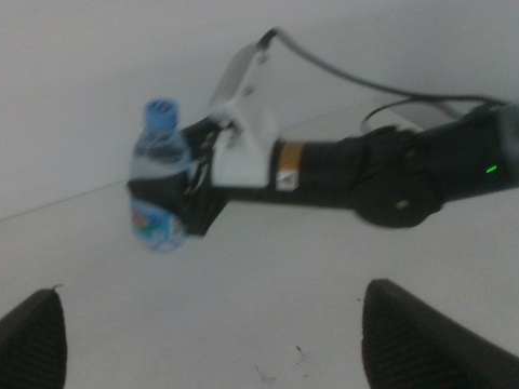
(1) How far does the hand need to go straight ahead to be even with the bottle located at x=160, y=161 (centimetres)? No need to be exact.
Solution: 31 centimetres
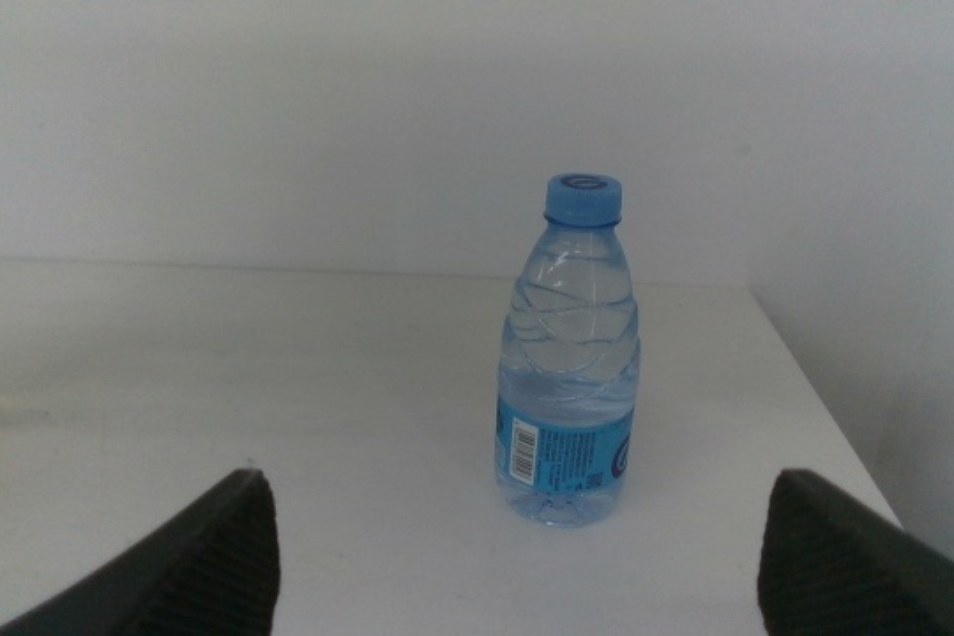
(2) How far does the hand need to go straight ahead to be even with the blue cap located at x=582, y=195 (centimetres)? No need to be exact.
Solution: 22 centimetres
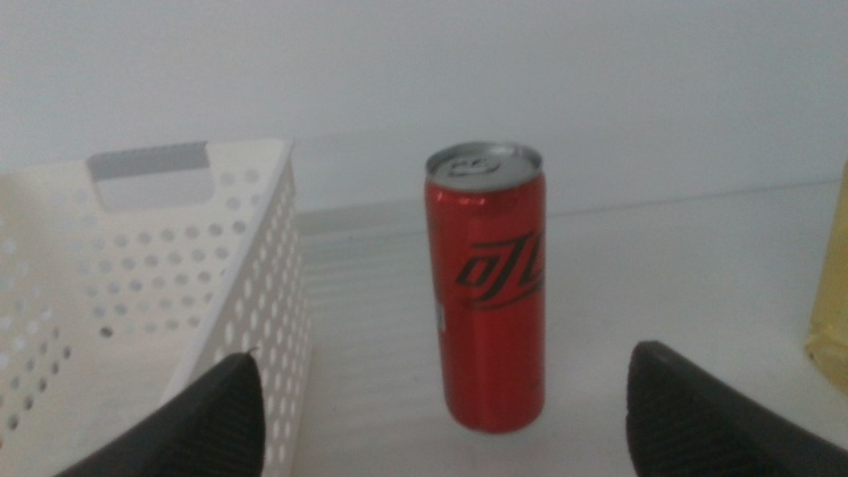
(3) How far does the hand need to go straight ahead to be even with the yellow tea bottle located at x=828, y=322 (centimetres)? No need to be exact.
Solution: 18 centimetres
